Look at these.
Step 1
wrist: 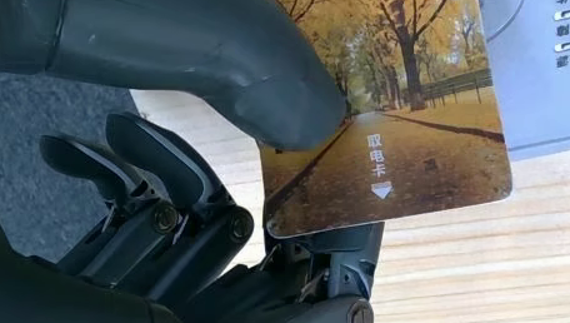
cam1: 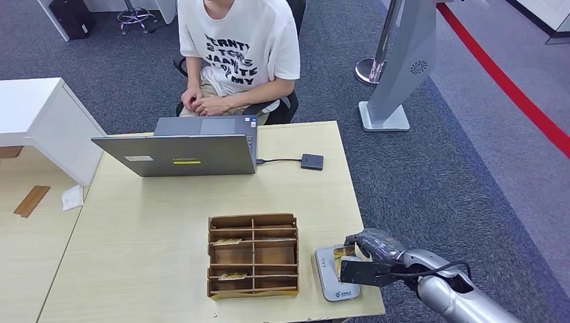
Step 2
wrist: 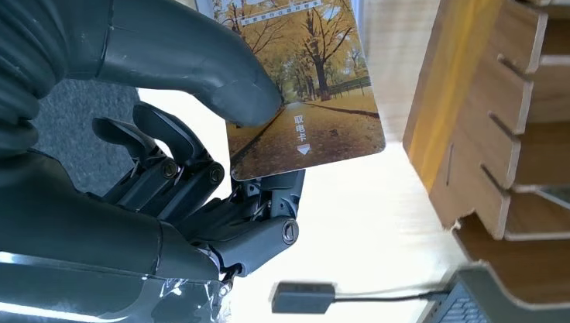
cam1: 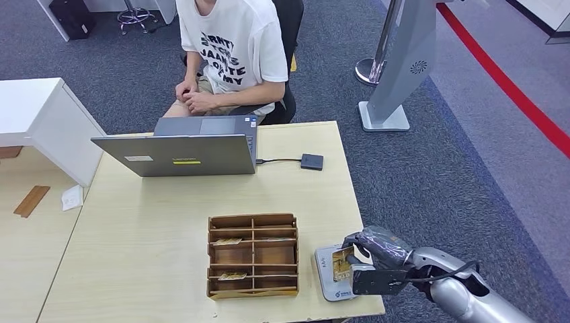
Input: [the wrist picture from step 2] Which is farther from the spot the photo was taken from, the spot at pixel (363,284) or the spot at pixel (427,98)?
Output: The spot at pixel (363,284)
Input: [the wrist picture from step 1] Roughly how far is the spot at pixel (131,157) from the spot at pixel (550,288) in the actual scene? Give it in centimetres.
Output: ~18.0 cm
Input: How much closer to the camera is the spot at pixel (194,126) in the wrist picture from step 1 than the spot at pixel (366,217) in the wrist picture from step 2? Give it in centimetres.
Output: 12.8 cm
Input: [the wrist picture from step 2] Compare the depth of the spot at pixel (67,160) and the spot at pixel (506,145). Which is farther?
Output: The spot at pixel (67,160)
